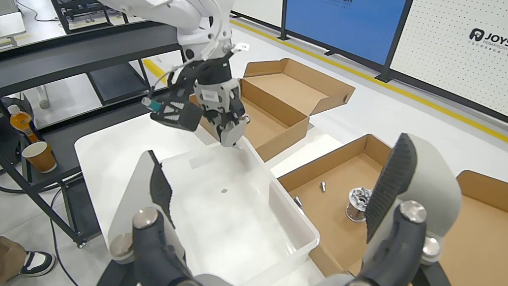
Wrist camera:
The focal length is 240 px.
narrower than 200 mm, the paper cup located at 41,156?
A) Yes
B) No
A
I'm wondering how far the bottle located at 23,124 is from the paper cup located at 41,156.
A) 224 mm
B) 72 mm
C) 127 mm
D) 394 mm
C
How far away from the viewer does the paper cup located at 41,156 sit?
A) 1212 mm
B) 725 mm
B
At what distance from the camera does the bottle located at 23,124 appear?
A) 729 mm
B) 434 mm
A
